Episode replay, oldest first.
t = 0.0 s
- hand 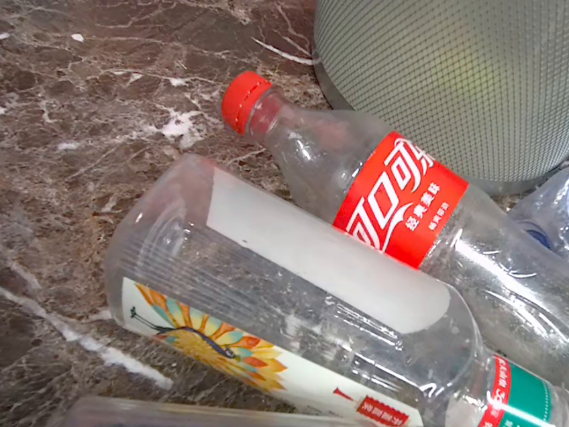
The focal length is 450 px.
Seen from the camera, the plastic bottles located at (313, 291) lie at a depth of 164 millimetres.
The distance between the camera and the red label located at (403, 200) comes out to 201 millimetres.
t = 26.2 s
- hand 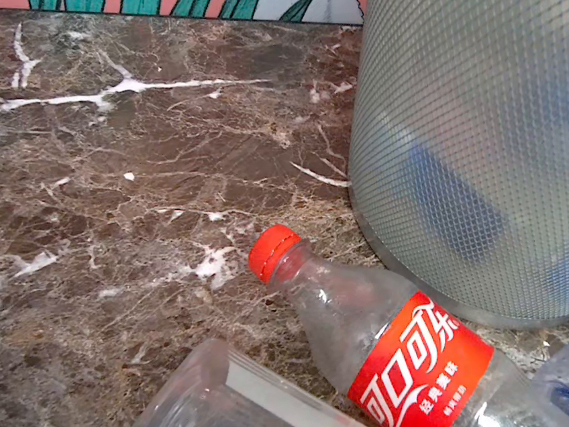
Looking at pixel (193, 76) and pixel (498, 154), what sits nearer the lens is pixel (498, 154).
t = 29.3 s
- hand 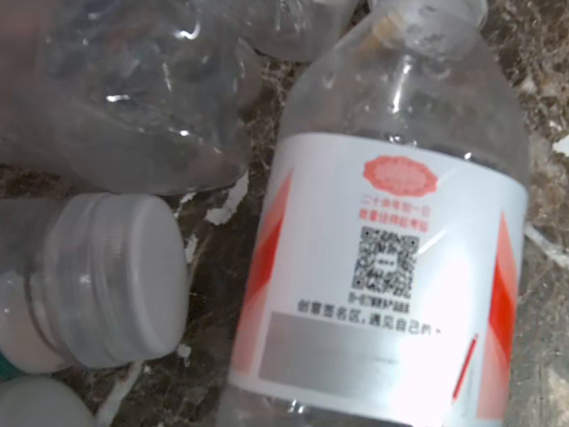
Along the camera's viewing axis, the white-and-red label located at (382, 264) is 83 millimetres out.
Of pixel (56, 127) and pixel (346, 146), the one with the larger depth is pixel (56, 127).
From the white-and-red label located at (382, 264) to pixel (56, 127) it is 78 millimetres.
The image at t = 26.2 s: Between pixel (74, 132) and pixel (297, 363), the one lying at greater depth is pixel (74, 132).
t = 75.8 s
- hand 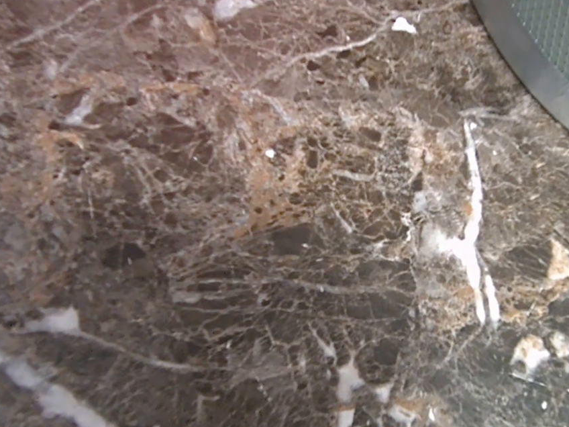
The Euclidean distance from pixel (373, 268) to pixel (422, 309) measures 21 millimetres.
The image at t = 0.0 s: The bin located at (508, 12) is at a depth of 202 millimetres.
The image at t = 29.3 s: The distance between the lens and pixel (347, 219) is 87 millimetres.
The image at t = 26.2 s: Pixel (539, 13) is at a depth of 141 millimetres.
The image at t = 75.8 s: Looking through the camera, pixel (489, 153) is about 161 millimetres away.
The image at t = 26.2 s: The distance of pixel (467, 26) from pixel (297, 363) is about 176 millimetres.
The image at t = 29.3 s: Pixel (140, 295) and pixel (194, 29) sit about 56 millimetres from each other.
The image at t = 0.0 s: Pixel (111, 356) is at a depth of 209 millimetres.
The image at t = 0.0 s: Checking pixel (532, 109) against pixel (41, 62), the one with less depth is pixel (532, 109).
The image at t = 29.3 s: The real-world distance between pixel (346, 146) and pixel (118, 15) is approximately 55 millimetres.
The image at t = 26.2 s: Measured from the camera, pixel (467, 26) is 165 millimetres away.
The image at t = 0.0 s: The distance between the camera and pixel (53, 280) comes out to 225 millimetres.
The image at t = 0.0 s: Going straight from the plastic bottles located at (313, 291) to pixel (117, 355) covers 96 millimetres.
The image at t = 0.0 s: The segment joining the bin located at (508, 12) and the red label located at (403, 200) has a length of 96 millimetres.
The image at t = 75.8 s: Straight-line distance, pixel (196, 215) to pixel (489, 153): 105 millimetres.
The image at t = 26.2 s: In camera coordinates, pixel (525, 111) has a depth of 166 millimetres.
